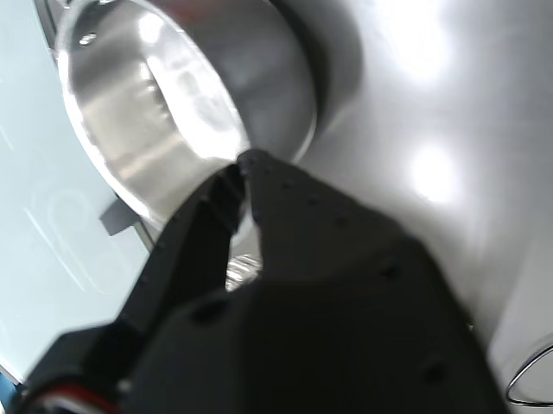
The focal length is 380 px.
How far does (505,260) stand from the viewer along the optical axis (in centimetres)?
24.2

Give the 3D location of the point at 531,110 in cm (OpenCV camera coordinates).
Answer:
(16.1, -6.0, 17.0)

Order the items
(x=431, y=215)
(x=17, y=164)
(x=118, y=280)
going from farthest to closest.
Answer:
(x=118, y=280)
(x=17, y=164)
(x=431, y=215)

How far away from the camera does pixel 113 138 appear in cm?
32.4

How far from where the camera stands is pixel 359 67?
9.00 inches

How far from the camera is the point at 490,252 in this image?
9.77 inches

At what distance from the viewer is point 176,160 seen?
1.147 feet

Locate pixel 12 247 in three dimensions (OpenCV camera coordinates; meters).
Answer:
(-0.364, 0.054, 0.422)

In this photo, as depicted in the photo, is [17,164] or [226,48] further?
[17,164]

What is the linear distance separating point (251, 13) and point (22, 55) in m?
0.404

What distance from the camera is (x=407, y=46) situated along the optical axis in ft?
0.651

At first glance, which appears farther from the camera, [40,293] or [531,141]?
[40,293]

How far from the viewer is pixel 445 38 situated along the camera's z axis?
0.591 ft

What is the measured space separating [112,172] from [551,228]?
0.375m

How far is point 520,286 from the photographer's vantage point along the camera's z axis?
0.243 meters

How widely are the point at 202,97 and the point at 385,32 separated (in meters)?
0.178

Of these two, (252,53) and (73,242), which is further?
(73,242)

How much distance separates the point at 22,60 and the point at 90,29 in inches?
10.38

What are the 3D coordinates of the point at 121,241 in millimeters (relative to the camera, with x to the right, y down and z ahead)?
(-237, 51, 569)

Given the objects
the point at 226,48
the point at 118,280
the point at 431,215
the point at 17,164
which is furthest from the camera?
the point at 118,280

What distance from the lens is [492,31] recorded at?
158 mm

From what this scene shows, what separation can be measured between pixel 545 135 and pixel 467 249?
12.0 centimetres

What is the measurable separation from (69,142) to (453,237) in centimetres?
49.3
